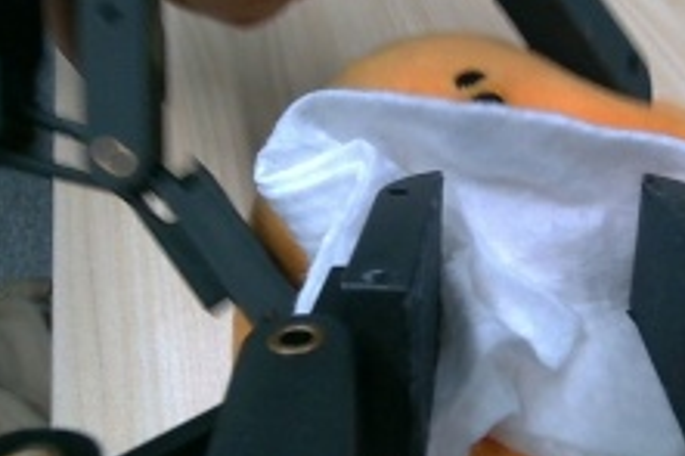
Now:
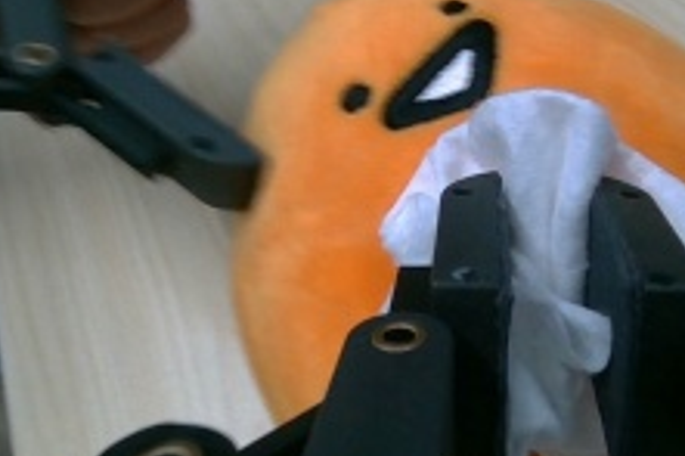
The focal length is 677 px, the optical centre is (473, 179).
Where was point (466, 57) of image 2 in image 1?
moved
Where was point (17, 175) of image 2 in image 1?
hidden
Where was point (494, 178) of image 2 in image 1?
on the gripper
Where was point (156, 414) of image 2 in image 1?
hidden
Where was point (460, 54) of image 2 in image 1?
moved
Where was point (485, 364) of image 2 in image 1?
on the gripper
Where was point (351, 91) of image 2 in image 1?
moved
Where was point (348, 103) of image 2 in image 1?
moved
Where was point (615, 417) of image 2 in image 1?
on the gripper
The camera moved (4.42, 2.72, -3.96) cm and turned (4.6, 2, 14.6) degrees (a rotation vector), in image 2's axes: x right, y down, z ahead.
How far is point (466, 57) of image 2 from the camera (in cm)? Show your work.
Match in image 1: it moved, so can't triangulate
Depth by eye: about 13.9 cm
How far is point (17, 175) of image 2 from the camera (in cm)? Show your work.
Match in image 1: hidden, so can't triangulate
Depth by eye: about 28.1 cm
